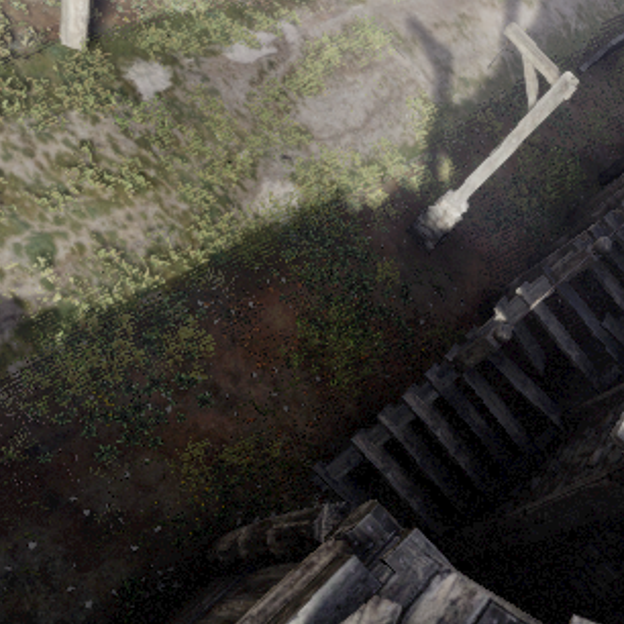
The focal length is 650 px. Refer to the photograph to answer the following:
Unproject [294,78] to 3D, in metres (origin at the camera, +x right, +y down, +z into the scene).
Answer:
(-0.23, -5.06, 15.13)

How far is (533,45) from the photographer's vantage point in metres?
11.0

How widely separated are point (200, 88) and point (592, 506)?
10936 mm

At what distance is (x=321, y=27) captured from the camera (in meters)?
16.3

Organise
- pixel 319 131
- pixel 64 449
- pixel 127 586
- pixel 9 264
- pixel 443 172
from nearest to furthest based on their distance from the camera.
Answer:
pixel 127 586
pixel 64 449
pixel 9 264
pixel 319 131
pixel 443 172

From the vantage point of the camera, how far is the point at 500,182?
16622mm

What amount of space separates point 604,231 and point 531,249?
504 centimetres

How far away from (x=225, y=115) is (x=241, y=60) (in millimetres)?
1654

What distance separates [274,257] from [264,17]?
20.0 feet

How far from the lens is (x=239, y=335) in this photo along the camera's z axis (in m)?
11.8

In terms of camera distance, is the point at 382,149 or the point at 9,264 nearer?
the point at 9,264

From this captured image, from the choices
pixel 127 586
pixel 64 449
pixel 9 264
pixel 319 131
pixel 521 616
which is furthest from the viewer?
pixel 319 131

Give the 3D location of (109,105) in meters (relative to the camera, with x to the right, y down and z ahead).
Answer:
(-3.44, -3.60, 12.80)

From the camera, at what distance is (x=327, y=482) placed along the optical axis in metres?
10.7

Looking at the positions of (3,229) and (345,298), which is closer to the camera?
(3,229)

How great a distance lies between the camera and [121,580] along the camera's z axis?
9255mm

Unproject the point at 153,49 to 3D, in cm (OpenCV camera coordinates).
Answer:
(-291, -505, 1403)

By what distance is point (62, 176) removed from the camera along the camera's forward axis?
12.0 meters

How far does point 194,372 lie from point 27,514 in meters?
3.07

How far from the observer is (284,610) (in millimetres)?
4784

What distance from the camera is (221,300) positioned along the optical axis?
1204 cm

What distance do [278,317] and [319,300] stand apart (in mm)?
948

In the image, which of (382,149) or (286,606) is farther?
(382,149)
